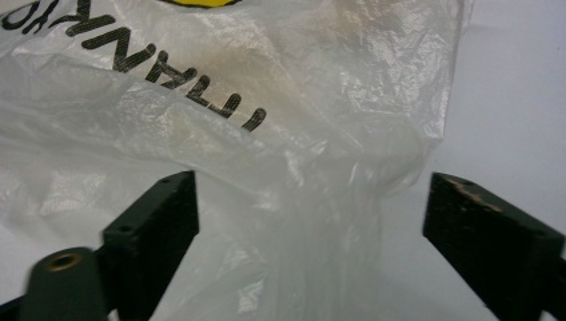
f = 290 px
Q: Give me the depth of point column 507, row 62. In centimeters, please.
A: ~22.4 cm
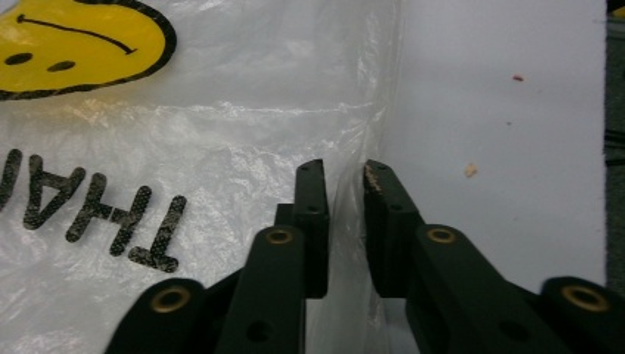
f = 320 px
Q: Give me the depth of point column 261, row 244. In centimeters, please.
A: ~7.0 cm
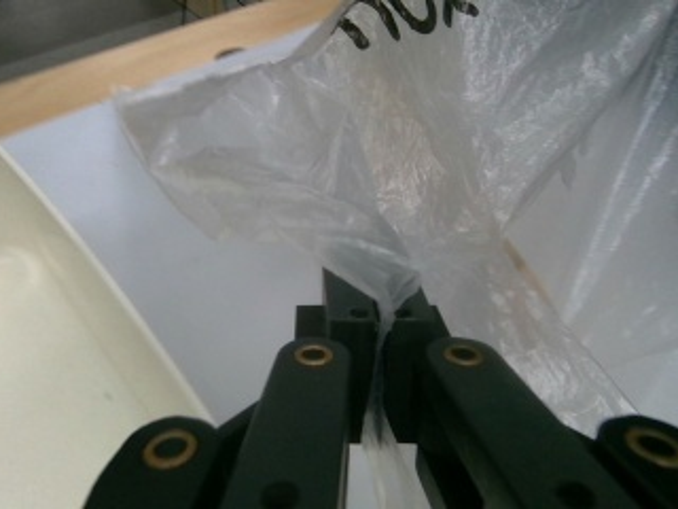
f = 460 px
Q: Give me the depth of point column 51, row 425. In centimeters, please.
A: ~20.8 cm
